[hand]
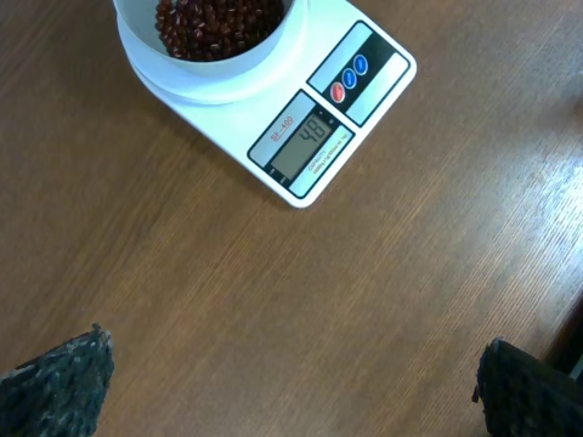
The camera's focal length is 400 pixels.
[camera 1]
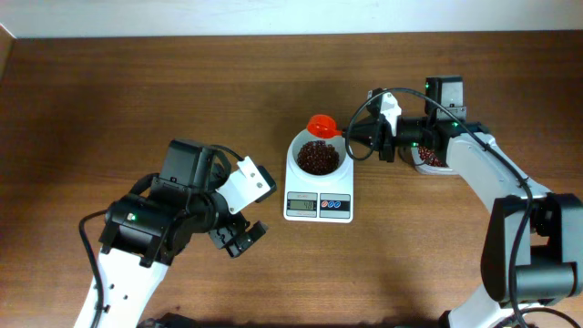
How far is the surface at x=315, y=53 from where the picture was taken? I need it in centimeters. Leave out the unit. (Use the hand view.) 30.5
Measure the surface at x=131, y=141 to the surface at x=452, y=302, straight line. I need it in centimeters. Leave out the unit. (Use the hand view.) 28.9
